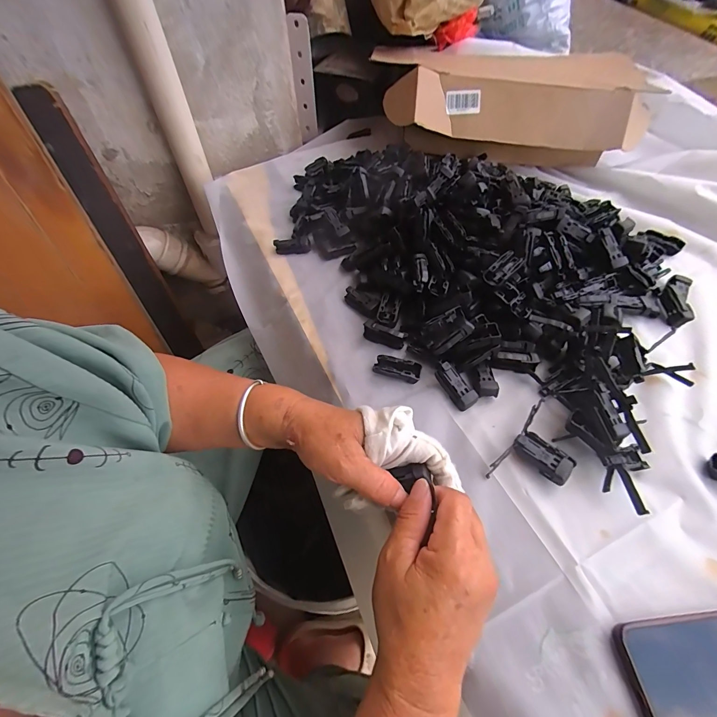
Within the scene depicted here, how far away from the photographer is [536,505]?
29.7 cm

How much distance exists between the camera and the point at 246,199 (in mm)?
549

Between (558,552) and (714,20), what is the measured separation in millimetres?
1559

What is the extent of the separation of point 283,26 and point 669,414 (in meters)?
0.70

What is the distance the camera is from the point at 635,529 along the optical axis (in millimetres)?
282

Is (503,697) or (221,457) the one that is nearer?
(503,697)

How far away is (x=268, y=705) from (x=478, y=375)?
14.17 inches

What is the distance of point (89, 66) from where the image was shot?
0.47 meters

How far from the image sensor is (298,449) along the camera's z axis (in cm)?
27.3

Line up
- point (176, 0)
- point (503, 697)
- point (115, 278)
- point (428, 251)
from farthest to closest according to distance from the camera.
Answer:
point (115, 278) → point (176, 0) → point (428, 251) → point (503, 697)

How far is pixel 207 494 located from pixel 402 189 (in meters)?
0.42

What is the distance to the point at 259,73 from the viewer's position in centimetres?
58.0

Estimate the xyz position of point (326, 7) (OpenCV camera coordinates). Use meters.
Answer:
(-0.054, -0.589, 0.595)

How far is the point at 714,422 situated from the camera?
33.2cm

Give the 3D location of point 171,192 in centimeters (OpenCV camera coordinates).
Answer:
(-35.7, -31.8, 67.8)

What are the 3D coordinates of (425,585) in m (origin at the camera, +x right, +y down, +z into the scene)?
(0.039, 0.133, 0.209)

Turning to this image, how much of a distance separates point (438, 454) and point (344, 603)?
284mm

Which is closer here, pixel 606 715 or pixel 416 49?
pixel 606 715

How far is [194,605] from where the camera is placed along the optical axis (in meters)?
0.23

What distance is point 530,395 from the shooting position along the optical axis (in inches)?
14.05

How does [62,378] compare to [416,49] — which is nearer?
[62,378]

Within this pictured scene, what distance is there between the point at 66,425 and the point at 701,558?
46.2cm

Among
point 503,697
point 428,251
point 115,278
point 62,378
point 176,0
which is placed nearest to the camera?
point 62,378
